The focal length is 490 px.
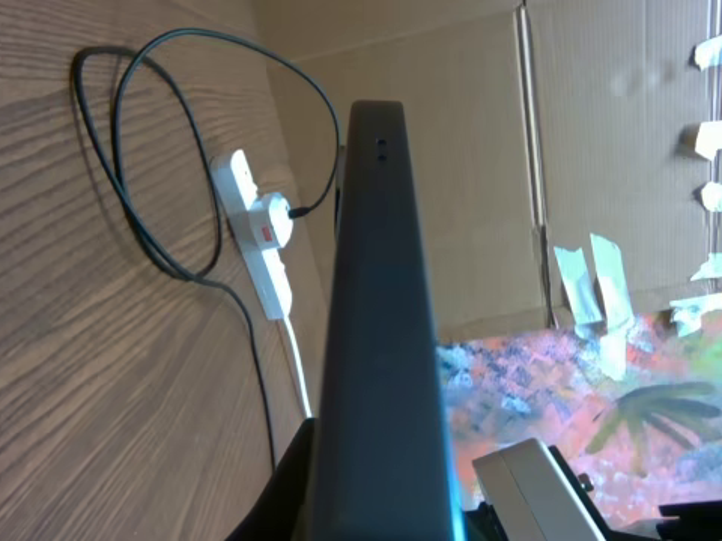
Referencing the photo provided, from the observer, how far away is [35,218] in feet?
0.799

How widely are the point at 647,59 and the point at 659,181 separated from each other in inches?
8.75

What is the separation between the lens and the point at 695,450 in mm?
1174

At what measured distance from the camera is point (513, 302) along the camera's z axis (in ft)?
3.357

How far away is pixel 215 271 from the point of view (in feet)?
1.534

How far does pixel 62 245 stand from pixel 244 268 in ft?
0.939

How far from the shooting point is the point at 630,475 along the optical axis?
3.941 ft

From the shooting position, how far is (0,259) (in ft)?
0.712

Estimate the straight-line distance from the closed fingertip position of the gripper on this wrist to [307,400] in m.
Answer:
0.625

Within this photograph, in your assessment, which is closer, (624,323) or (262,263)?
(262,263)

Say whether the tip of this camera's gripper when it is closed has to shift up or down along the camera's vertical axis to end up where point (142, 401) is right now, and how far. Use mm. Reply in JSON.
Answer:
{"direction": "down", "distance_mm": 51}

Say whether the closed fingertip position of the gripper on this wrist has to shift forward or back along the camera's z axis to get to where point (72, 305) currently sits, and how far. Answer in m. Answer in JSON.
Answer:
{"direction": "forward", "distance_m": 0.165}

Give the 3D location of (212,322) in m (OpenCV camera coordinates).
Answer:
(-0.135, 0.047, 0.439)

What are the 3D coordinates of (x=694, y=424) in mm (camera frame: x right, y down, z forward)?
(767, 356, 1149)

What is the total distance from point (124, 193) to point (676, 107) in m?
0.948

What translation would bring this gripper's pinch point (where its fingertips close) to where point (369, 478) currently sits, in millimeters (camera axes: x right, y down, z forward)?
(6, -10, -38)

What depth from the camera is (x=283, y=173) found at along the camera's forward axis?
83.1cm

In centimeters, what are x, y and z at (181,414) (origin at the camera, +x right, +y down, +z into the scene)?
(-13.3, 10.6, 35.4)

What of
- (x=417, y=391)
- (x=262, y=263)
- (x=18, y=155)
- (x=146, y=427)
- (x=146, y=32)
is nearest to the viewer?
(x=417, y=391)

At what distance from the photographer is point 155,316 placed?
0.344 meters

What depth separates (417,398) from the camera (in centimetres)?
6.5

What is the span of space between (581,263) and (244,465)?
79.7 cm

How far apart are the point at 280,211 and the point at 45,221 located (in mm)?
302

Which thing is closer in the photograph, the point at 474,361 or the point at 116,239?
the point at 116,239

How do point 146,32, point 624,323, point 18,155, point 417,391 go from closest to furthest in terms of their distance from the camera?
point 417,391 < point 18,155 < point 146,32 < point 624,323

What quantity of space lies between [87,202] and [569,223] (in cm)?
88.5

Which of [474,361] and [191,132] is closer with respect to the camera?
[191,132]
